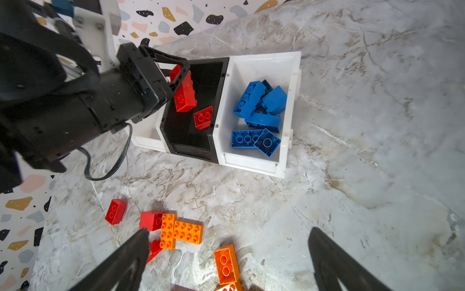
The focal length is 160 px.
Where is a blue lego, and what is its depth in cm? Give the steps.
Pixel: (267, 143)
Endpoints: (261, 151), (273, 134)
Size in pixels = sqrt((273 - 261)^2 + (151 - 134)^2) = 21 px
Physical size: about 3.1 cm
Distance = focal length * physical size / size in pixels = 160 * 3.1 / 21 = 23.6 cm
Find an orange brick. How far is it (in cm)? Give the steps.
Pixel: (225, 255)
Endpoints: (216, 267), (237, 262)
Size in pixels = sqrt((237 - 216)^2 + (267 - 262)^2) = 22 px
Physical size: about 3.6 cm
Distance = focal length * physical size / size in pixels = 160 * 3.6 / 22 = 26.2 cm
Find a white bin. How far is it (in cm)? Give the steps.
Pixel: (273, 67)
Endpoints: (220, 100), (292, 115)
Size in pixels = sqrt((292 - 220)^2 + (115 - 100)^2) = 74 px
Physical size: about 11.9 cm
Distance = focal length * physical size / size in pixels = 160 * 11.9 / 74 = 25.7 cm
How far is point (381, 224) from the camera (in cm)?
23.0
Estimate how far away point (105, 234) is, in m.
0.424
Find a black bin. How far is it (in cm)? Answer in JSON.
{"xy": [205, 79], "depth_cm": 37.0}
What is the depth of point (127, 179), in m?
0.435
